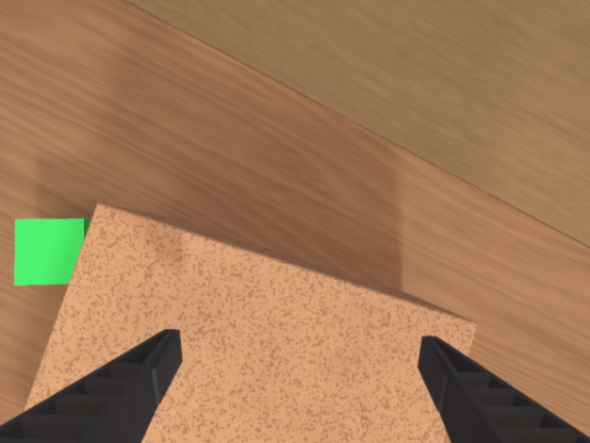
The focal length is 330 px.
Judging from the image, how far is the box seen at (x=254, y=357) from the block seen at (x=47, y=250)?
[1] 0.23 m [2] 0.13 m
Answer: 2
Work out how far the box seen at (x=254, y=357) is from the camera's viewpoint.
[1] 0.05 m [2] 0.08 m [3] 0.13 m
Answer: 3
Does the gap between the lens and the spot at (x=572, y=47) exceed 0.4 m?
[1] No [2] Yes
Answer: 2
